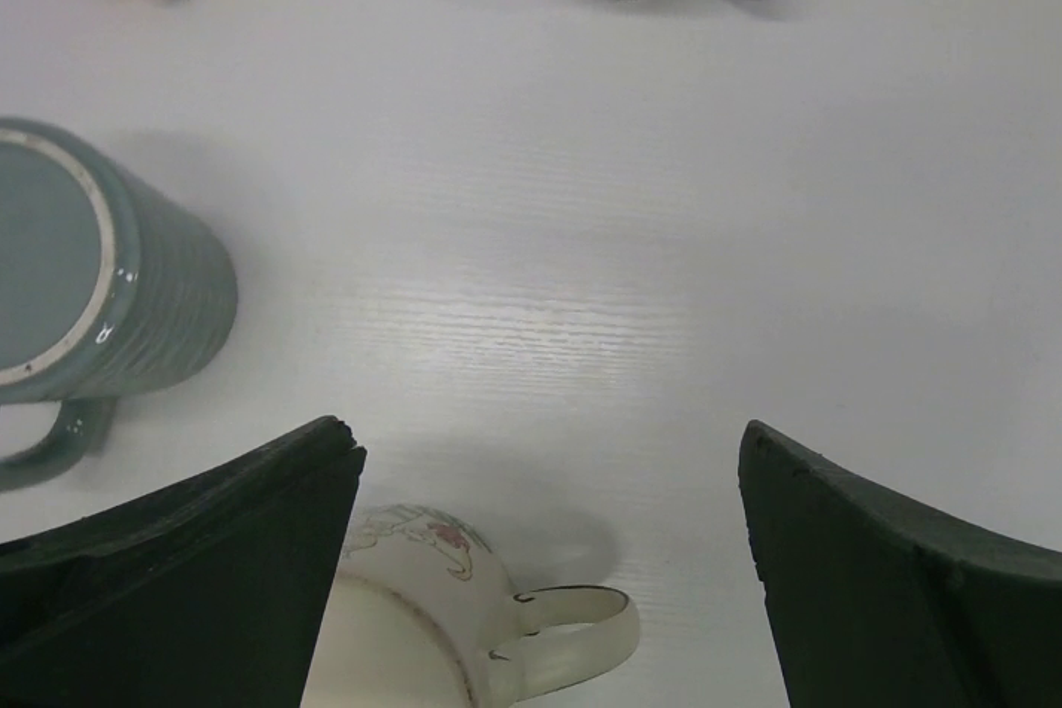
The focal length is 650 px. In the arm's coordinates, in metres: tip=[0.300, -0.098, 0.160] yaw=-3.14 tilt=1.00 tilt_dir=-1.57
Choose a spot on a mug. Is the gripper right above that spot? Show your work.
Mug: at (81, 280)
Spot straight below the gripper: (558, 428)
Gap right in the image ~ -0.162 m
Gap up in the image ~ 0.049 m
Image right, in the arm's axes = (cos(yaw), sin(yaw)) = (cos(-3.14), sin(-3.14)) = (-1.000, -0.002)
Image up, in the arm's axes = (-sin(yaw), cos(yaw)) = (0.002, -1.000)
Move = gap right * image right + gap up * image up = -0.162 * (-1.000, -0.002) + 0.049 * (0.002, -1.000) = (0.162, -0.049) m
Target = tip + move = (0.300, -0.098) + (0.162, -0.049) = (0.462, -0.147) m
Distance to move = sqrt(0.162**2 + (-0.049)**2) = 0.169 m
Lined up (within 0.02 m)? 0.169 >= 0.02, so no
